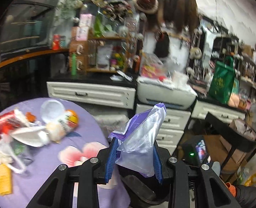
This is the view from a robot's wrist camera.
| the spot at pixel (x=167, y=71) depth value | 80.1 cm |
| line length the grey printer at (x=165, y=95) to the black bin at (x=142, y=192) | 60.9 cm |
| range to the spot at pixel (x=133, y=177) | 59.6 cm |
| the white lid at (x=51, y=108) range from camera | 32.1 cm |
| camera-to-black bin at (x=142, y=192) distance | 46.2 cm |
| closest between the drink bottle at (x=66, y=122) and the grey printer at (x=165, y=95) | the drink bottle |
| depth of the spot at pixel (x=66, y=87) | 76.7 cm |
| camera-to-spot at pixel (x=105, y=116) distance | 84.9 cm |
